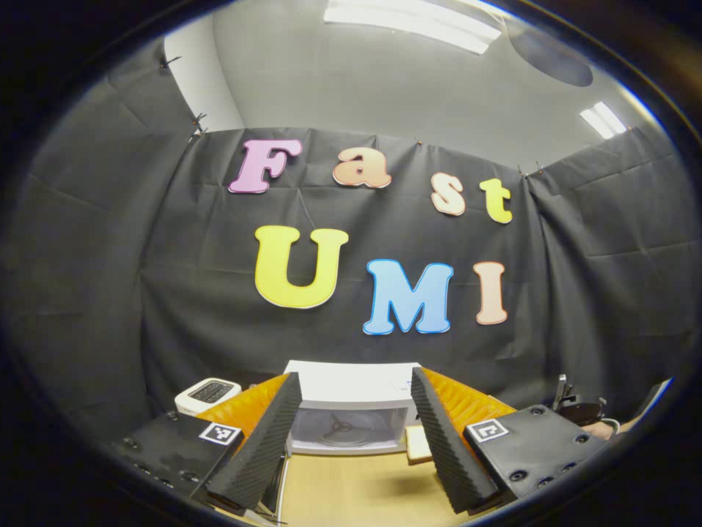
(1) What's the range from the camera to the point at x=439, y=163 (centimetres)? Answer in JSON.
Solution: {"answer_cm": 111.3}
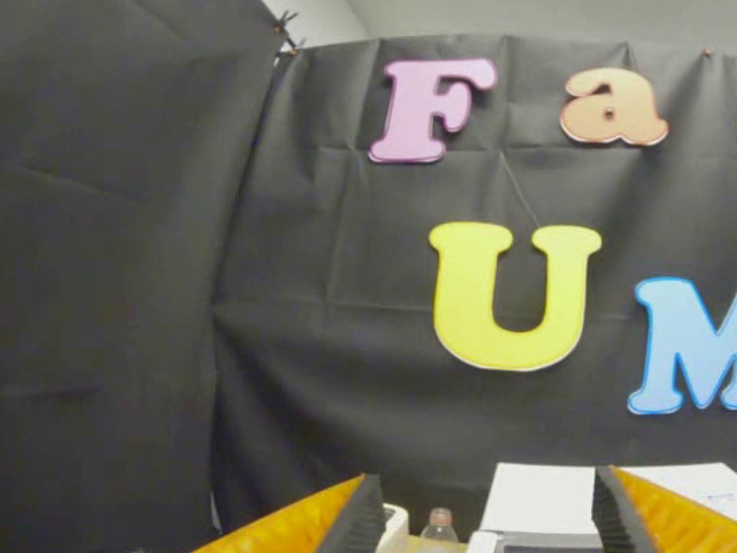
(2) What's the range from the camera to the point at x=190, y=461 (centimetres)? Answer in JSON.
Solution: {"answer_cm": 86.8}
